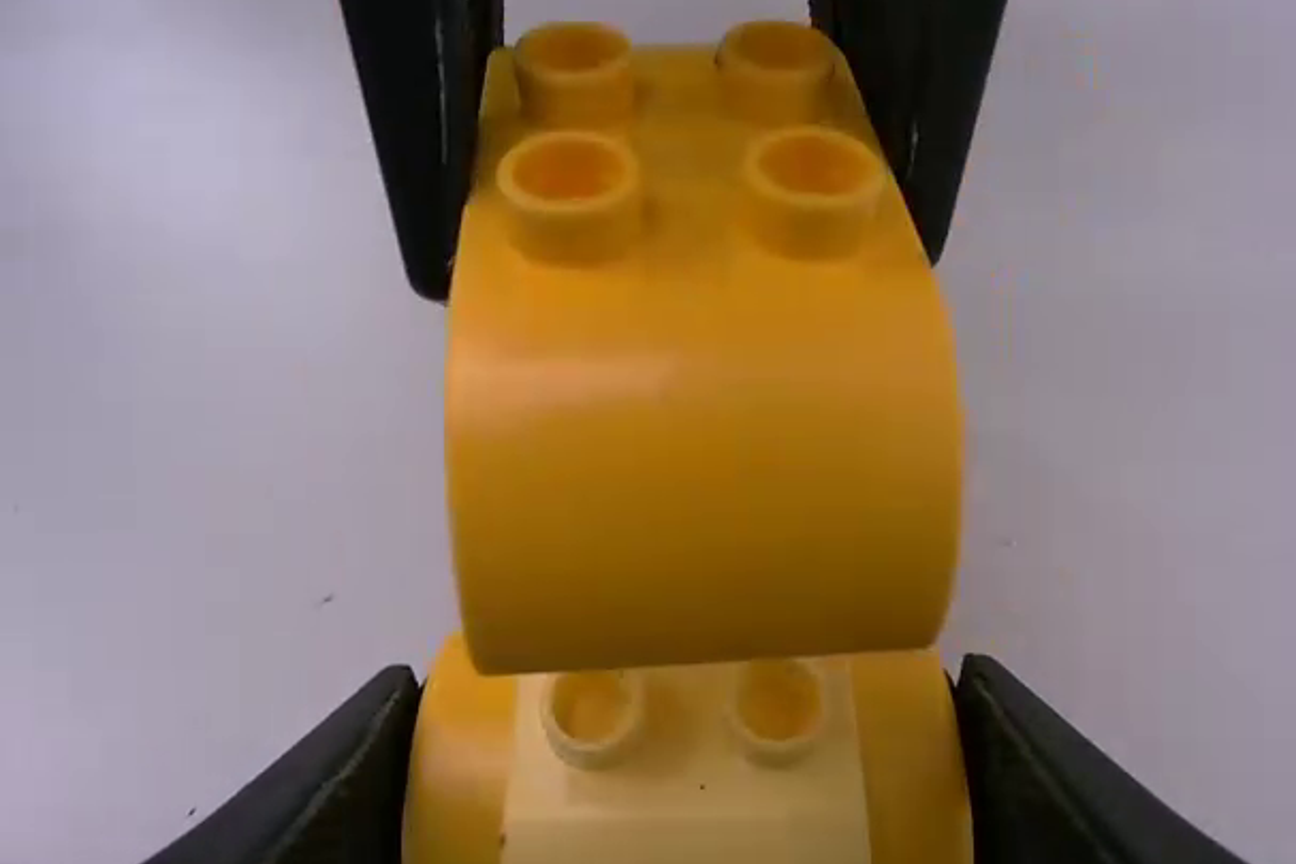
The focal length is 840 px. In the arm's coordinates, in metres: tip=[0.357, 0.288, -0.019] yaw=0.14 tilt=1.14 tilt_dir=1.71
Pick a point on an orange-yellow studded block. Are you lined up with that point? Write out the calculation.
Orange-yellow studded block: at (705, 444)
Spot straight below the gripper: (691, 713)
Error right in the image: about 0.001 m
Error up in the image: about -0.001 m
Image right, in the arm's axes = (cos(yaw), sin(yaw)) = (cos(0.14), sin(0.14)) = (0.990, 0.140)
Image up, in the arm's axes = (-sin(yaw), cos(yaw)) = (-0.140, 0.990)
Move = error right * image right + error up * image up = 0.001 * (0.990, 0.140) + (-0.001) * (-0.140, 0.990) = (0.001, -0.001) m
Target = tip + move = (0.357, 0.288) + (0.001, -0.001) = (0.358, 0.287) m
Length of the move = sqrt(0.001^2 + (-0.001)^2) = 0.001 m
Lined up (within 0.02 m)? 0.001 < 0.02, so yes
